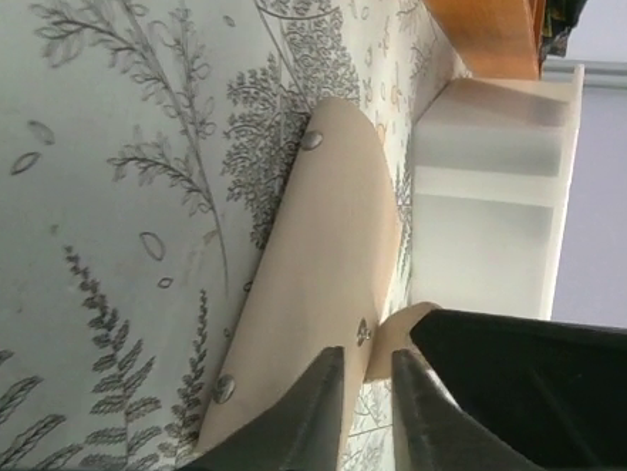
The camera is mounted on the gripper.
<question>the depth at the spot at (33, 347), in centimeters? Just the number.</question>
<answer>9.9</answer>
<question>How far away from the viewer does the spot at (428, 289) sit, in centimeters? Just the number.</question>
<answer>34.5</answer>
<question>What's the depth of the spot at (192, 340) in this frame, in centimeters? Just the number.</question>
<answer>14.1</answer>
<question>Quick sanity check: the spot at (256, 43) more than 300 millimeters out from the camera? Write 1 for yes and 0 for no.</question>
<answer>0</answer>
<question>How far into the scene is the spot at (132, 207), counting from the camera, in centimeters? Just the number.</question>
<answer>11.7</answer>
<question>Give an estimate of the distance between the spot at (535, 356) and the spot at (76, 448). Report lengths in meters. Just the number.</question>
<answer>0.116</answer>
